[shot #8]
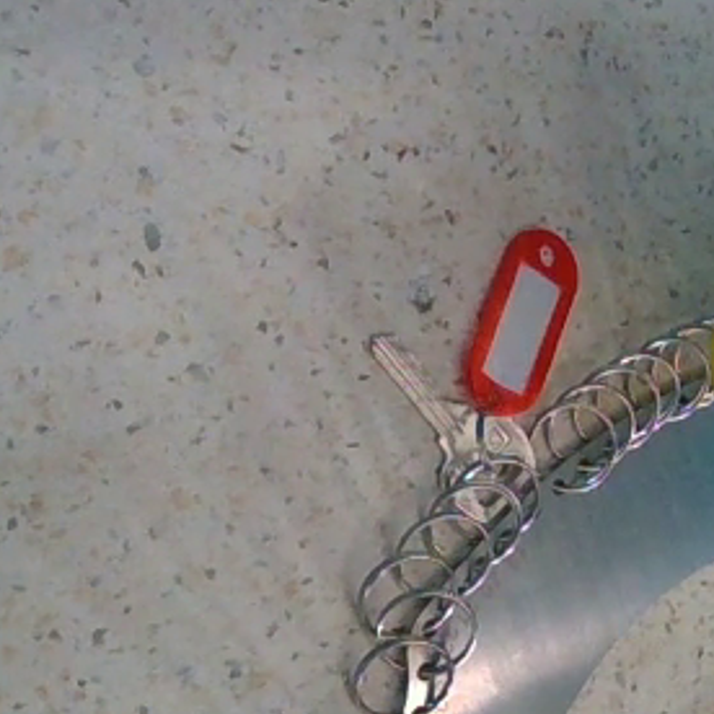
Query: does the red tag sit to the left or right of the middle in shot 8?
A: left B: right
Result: B
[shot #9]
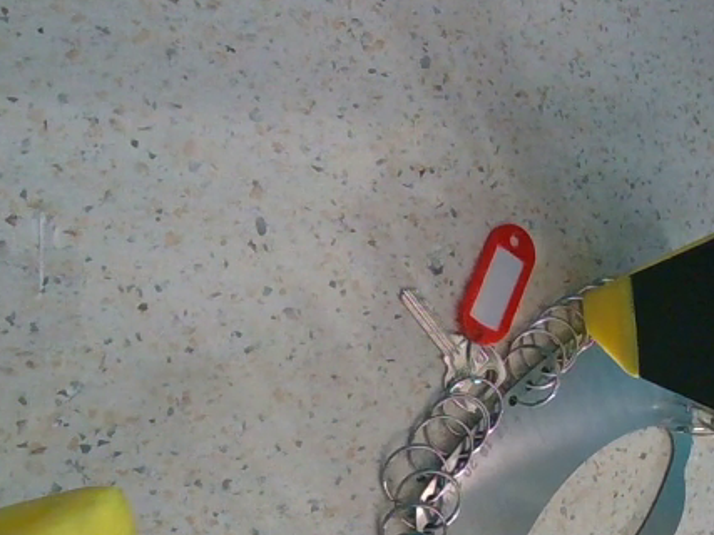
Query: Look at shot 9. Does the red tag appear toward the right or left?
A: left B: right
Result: B
